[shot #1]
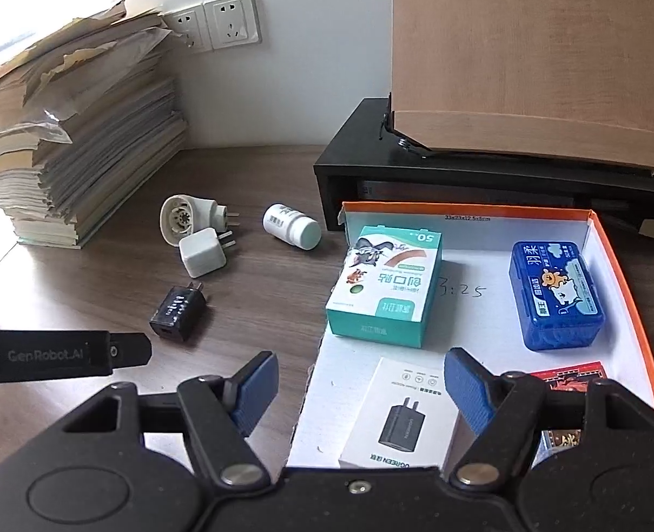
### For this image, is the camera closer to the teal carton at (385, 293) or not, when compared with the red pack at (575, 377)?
No.

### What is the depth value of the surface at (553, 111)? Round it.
I'd say 31 cm.

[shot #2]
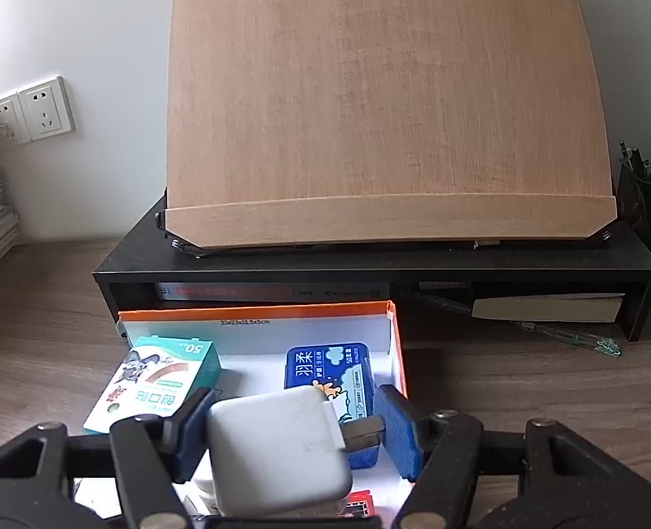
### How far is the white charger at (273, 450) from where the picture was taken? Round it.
The white charger at (273, 450) sits about 11 cm away.

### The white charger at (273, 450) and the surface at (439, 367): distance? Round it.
approx 25 cm

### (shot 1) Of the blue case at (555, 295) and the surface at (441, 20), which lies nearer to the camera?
The blue case at (555, 295).

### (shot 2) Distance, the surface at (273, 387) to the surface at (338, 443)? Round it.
Just about 23 cm.

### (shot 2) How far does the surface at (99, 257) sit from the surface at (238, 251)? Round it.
Just about 30 cm.

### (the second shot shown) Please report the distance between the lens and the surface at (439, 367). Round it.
Somewhere near 33 cm.

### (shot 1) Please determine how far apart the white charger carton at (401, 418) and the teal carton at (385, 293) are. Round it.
It's about 10 cm.

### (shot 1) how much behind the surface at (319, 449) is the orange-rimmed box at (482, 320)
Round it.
Looks like 5 cm.

